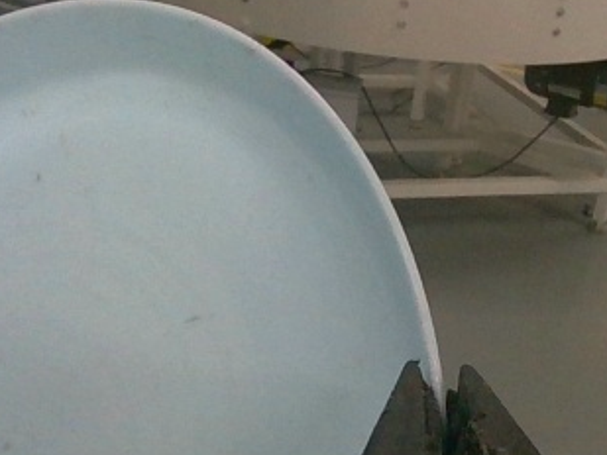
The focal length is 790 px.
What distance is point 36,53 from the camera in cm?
16.7

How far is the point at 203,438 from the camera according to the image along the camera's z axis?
137mm

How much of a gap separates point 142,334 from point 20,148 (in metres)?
0.052

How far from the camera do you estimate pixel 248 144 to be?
0.148 metres

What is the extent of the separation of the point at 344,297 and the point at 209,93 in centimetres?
5.1

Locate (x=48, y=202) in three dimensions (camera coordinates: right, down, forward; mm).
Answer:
(-52, -5, 167)

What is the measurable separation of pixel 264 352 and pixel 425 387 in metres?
0.049

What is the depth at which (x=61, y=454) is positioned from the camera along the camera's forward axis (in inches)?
5.81

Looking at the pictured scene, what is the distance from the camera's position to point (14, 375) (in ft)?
0.523

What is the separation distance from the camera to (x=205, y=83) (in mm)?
154

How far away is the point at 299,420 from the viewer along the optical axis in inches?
5.07

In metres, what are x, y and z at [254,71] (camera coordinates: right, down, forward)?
(-0.009, -0.028, 0.142)

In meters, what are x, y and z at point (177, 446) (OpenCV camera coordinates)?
(-0.021, 0.038, 0.138)

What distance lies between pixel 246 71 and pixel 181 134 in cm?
2.1

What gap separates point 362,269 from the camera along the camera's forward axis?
129 mm

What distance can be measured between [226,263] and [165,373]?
2.2 cm

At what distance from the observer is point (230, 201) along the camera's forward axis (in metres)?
0.148

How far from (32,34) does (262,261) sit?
0.230 feet
